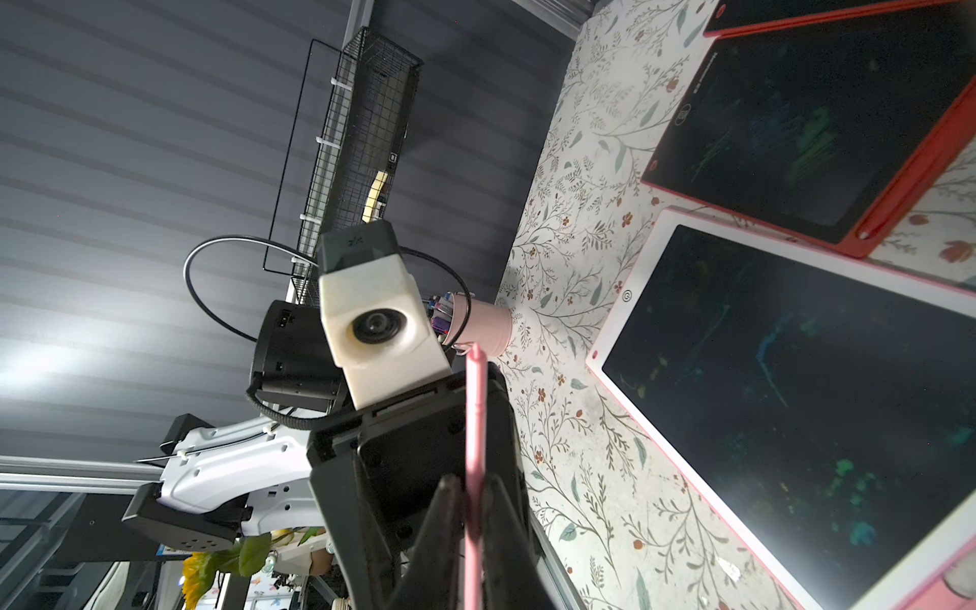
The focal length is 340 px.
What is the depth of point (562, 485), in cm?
41.1
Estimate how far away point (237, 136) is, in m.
0.545
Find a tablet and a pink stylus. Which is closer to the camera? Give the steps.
Tablet: pixel (788, 361), depth: about 23.7 cm
Pink stylus: pixel (476, 357), depth: about 8.8 cm
Depths: 8.8 < 23.7
Answer: pink stylus
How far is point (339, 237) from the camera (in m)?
0.124
